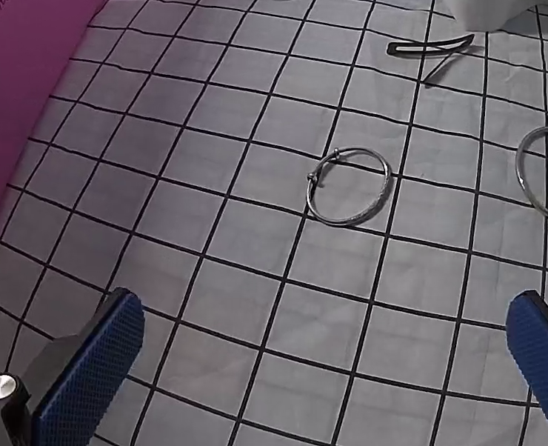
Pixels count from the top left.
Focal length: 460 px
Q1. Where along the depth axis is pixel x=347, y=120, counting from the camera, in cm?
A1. 28.2 cm

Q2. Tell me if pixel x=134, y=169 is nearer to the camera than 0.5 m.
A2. yes

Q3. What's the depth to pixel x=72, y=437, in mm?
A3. 77 mm

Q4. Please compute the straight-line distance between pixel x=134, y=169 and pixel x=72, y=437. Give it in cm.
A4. 22.5 cm

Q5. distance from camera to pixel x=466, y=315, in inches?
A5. 8.8 in

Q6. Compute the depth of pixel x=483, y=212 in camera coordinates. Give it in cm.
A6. 24.6 cm

